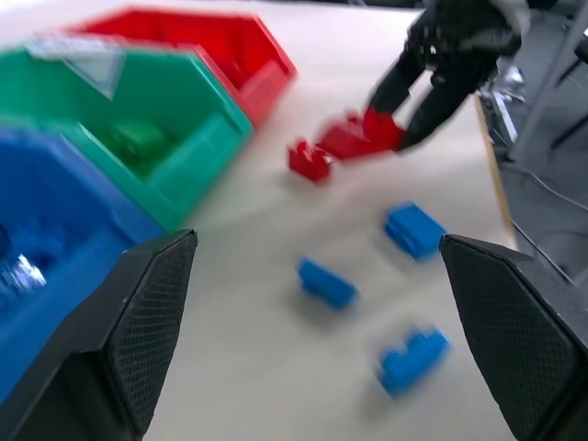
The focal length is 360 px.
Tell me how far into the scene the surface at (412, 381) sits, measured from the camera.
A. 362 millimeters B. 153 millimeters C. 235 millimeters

B.

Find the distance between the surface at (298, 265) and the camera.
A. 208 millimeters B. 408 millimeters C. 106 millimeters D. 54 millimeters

A.

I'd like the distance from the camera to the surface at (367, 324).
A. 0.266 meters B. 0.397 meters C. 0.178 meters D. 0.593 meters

C.

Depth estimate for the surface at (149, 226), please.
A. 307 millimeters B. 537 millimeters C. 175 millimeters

C.

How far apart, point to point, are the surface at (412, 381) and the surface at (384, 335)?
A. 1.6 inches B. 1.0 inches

B.

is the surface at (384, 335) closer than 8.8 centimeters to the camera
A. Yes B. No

B.

